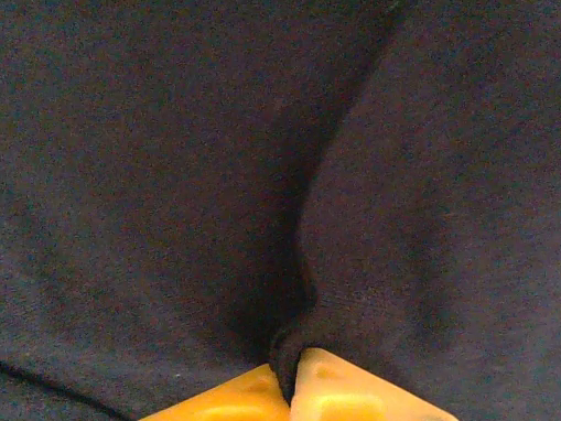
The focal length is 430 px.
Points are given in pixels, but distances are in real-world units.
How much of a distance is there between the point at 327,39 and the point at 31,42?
5.6cm

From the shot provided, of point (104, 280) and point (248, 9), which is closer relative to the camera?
point (248, 9)

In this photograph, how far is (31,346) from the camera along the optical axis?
0.105 m

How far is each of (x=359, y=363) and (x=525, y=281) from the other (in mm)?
46

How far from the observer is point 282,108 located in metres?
0.092

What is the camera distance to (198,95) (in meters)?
0.090

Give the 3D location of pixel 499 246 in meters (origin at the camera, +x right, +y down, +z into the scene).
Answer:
(0.052, 0.009, 0.102)

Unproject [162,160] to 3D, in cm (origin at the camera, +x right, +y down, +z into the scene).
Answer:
(-2.5, -1.1, 9.4)

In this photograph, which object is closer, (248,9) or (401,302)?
(248,9)

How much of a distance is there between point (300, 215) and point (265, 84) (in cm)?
3.0

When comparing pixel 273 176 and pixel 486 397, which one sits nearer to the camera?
pixel 273 176

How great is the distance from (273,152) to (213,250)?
27 millimetres

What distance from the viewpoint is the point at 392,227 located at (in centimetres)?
10.0

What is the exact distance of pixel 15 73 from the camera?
81mm

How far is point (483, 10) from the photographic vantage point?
3.50 inches

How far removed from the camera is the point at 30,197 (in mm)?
94

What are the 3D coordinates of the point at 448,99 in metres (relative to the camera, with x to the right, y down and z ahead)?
(0.037, -0.024, 0.094)

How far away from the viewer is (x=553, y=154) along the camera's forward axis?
9.7 centimetres

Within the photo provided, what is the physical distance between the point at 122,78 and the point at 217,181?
28 mm

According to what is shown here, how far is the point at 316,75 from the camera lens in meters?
0.090
